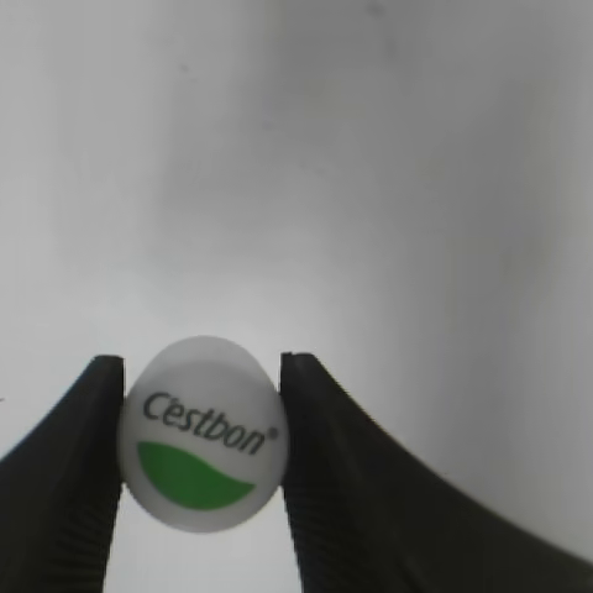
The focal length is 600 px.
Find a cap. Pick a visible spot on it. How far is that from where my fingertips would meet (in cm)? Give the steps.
Where the fingertips would meet: pixel (204, 401), depth ≈ 12.1 cm
Cap: pixel (204, 449), depth ≈ 10.6 cm
Forward = object depth - fingertip depth = 10.6 - 12.1 = -1.5 cm
Right of the fingertips ≈ 0.0 cm
Down from the fingertips ≈ 0.5 cm
Straight-line distance = sqrt(forward^2 + right^2 + down^2) = sqrt((-1.5)^2 + 0.0^2 + 0.5^2) = 1.6 cm
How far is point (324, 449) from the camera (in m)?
0.085
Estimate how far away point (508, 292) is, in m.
0.178
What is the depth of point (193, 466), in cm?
10.6
